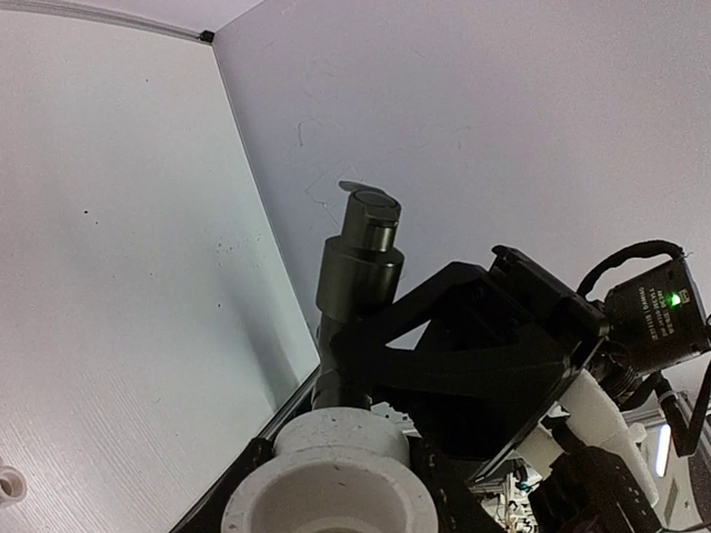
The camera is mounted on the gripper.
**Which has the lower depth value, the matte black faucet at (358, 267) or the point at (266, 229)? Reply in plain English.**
Looks like the matte black faucet at (358, 267).

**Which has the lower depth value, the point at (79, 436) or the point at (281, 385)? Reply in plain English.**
Looks like the point at (79, 436).

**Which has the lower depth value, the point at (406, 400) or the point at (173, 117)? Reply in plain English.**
Looks like the point at (406, 400).

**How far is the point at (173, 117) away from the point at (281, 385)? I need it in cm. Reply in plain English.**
roughly 49.5 centimeters

